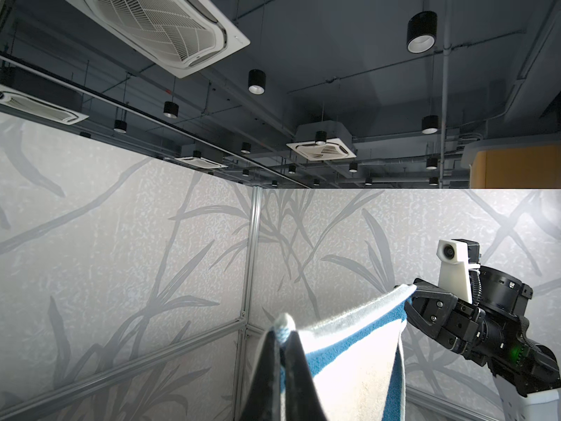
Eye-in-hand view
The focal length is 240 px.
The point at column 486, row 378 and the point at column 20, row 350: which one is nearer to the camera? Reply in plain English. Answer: Checking the point at column 486, row 378 against the point at column 20, row 350, the one with less depth is the point at column 20, row 350.
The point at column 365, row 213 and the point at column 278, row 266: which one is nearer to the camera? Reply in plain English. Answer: Checking the point at column 365, row 213 against the point at column 278, row 266, the one with less depth is the point at column 365, row 213.
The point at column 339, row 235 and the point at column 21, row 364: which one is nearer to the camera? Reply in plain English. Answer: Checking the point at column 339, row 235 against the point at column 21, row 364, the one with less depth is the point at column 21, row 364.
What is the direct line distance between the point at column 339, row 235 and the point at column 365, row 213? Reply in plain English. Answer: A string stretched from the point at column 339, row 235 to the point at column 365, row 213 would measure 11.7 centimetres.
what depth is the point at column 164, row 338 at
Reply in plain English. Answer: The distance between the lens and the point at column 164, row 338 is 76.2 centimetres.
